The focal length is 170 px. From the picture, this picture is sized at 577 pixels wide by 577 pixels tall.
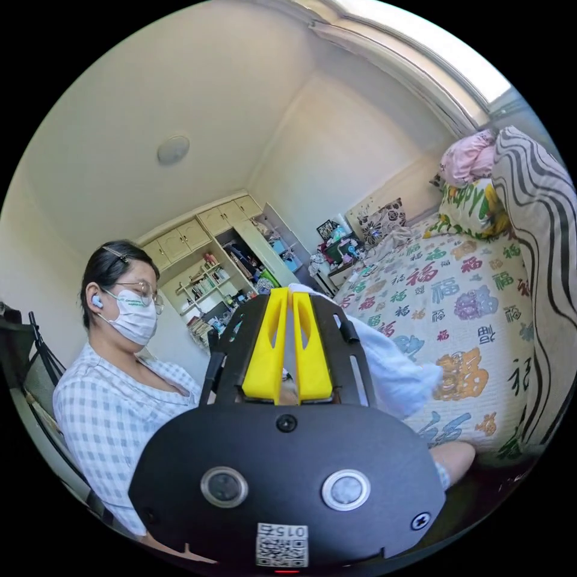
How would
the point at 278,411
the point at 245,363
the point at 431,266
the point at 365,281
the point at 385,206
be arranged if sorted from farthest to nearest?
the point at 385,206 > the point at 365,281 > the point at 431,266 > the point at 245,363 > the point at 278,411

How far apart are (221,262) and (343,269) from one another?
92.66 inches

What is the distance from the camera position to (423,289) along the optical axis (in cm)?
68.1

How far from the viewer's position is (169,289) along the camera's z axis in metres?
2.914

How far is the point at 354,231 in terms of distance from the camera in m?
2.437

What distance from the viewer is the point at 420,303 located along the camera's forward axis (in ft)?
2.058

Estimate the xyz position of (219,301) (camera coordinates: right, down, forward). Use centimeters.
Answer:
(-137.3, 24.5, 321.1)

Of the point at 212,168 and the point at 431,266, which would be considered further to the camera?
the point at 212,168

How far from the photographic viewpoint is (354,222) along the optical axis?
2301 mm

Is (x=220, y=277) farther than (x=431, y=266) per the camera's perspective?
Yes

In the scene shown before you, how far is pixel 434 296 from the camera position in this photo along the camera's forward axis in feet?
1.928

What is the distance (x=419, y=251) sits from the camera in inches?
40.74

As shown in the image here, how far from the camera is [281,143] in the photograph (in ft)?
7.754

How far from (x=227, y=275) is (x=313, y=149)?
278.8 centimetres

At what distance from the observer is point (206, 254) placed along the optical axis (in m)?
3.277

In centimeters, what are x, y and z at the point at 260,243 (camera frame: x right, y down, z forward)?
(-57.6, -90.5, 334.1)

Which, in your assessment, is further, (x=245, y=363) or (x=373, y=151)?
(x=373, y=151)

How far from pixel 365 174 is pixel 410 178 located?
2.055 ft

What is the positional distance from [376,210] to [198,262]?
3.409 metres

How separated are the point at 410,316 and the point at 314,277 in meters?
2.307

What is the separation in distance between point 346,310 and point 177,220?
10.694 feet

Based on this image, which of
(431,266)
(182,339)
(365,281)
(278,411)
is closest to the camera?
(278,411)

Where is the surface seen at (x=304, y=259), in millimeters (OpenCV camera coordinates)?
(329, -626, 3537)
